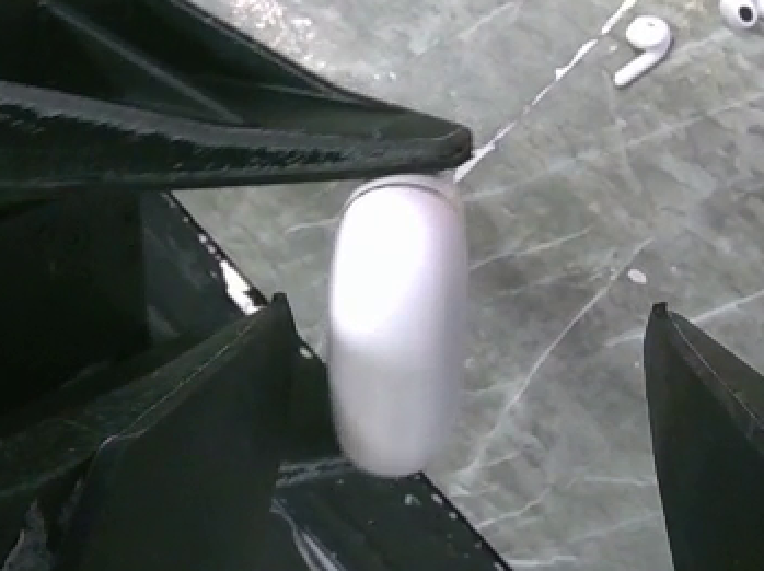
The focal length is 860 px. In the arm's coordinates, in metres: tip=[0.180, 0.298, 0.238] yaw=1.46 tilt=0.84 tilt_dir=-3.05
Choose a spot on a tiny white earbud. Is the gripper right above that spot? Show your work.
Tiny white earbud: at (646, 36)
Where the gripper would land: (464, 329)
Offset right in the image ≈ 0.018 m
Offset up in the image ≈ 0.083 m
Image right, in the arm's axes = (cos(yaw), sin(yaw)) = (cos(1.46), sin(1.46)) = (0.111, 0.994)
Image up, in the arm's axes = (-sin(yaw), cos(yaw)) = (-0.994, 0.111)
Move = offset right × image right + offset up × image up = 0.018 × (0.111, 0.994) + 0.083 × (-0.994, 0.111) = (-0.081, 0.027) m
Goal = tip + move = (0.180, 0.298) + (-0.081, 0.027) = (0.099, 0.325) m
Distance to move = √((-0.081)² + 0.027²) = 0.085 m
Lined up (within 0.02 m)? 0.085 ≥ 0.02, so no
